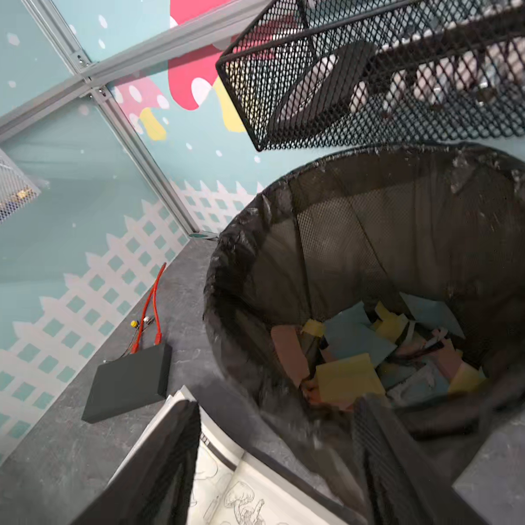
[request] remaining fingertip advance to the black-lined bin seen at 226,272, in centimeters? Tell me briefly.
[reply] About 18.0 cm, forward only.
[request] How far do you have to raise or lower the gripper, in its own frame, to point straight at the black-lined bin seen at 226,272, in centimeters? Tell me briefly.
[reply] It's 5.1 cm down.
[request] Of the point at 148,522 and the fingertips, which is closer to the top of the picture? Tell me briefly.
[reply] The fingertips are closer to the top edge than the point at 148,522.
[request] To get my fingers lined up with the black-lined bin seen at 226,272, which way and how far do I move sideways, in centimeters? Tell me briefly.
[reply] It comes to 4.9 cm to the left.
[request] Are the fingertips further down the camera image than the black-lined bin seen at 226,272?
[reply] Yes.
